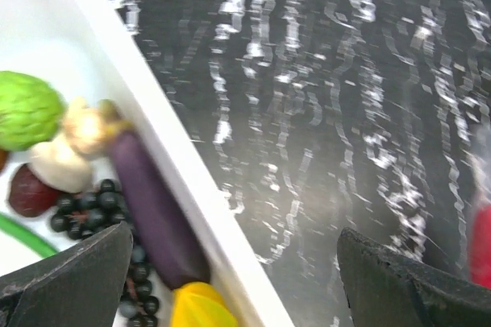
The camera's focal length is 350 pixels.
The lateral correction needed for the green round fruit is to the left.
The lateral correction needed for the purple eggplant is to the left.
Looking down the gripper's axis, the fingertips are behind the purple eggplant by 8.5 cm.
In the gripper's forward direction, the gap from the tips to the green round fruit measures 16.2 cm.
